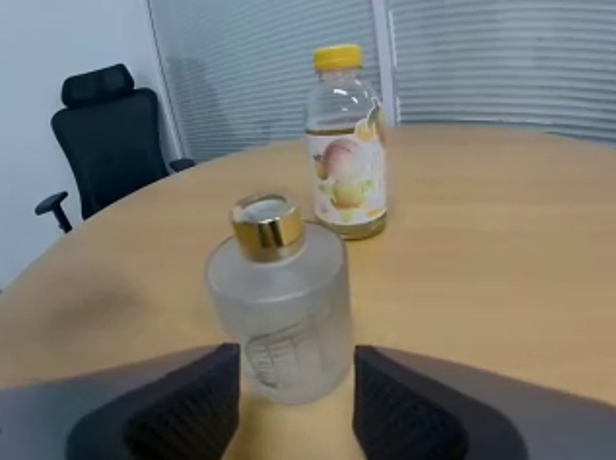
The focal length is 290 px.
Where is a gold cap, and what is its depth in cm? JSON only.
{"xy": [265, 224], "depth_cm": 11.2}
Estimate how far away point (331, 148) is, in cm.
23.9
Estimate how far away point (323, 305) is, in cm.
11.3
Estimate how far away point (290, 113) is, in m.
1.01
